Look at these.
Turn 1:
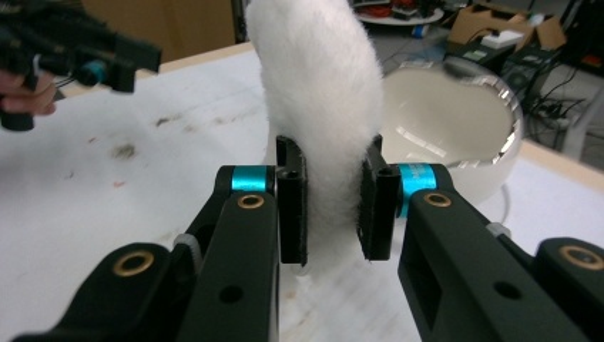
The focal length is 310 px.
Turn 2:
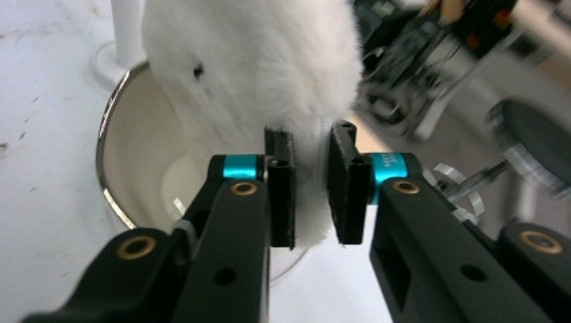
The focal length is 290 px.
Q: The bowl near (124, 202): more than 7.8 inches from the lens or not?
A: no
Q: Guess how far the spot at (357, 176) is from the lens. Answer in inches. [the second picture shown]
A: 3.3 inches
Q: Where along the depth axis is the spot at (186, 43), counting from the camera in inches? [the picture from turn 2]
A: 5.1 inches
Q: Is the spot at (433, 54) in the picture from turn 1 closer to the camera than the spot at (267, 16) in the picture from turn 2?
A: no
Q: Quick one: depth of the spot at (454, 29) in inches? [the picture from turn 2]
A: 92.4 inches
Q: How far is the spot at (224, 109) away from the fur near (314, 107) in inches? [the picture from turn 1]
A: 13.4 inches
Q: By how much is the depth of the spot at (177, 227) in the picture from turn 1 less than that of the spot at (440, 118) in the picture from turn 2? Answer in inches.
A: 55.0 inches
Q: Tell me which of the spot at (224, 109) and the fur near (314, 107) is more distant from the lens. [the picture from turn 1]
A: the spot at (224, 109)
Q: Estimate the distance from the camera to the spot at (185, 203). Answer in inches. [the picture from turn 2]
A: 8.5 inches
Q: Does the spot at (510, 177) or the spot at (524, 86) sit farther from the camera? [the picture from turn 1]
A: the spot at (524, 86)
